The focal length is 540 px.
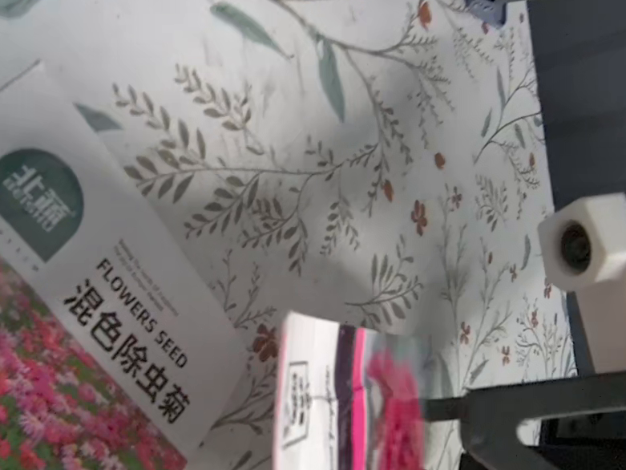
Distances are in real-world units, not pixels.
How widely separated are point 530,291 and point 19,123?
0.370m

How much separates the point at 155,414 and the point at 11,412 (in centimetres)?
4.4

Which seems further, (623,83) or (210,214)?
(623,83)

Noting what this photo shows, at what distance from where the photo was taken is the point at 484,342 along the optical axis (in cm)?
35.4

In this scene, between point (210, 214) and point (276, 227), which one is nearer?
point (210, 214)

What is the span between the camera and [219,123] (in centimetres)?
19.4

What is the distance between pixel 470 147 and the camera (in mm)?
351

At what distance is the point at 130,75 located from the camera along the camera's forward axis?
16.8cm

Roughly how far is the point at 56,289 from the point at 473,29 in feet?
1.019

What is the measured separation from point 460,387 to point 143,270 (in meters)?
0.226

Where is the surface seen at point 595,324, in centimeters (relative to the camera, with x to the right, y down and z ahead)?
(11.2, 3.5, 22.6)

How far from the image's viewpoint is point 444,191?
32.2 centimetres

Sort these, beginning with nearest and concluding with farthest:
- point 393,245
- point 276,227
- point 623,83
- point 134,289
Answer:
point 134,289, point 276,227, point 393,245, point 623,83

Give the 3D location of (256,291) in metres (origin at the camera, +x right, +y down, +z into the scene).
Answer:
(-0.022, 0.021, 0.202)

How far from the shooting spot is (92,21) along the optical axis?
15.9cm

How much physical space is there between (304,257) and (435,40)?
0.542ft

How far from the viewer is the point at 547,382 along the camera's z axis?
0.156 meters

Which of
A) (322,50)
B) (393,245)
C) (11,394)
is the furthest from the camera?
(393,245)

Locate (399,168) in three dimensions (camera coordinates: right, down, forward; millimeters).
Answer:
(43, -30, 287)

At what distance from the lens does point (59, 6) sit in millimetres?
152

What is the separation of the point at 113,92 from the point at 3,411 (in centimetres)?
9.1

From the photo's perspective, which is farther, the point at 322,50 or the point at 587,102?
the point at 587,102

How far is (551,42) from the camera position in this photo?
50.1 centimetres
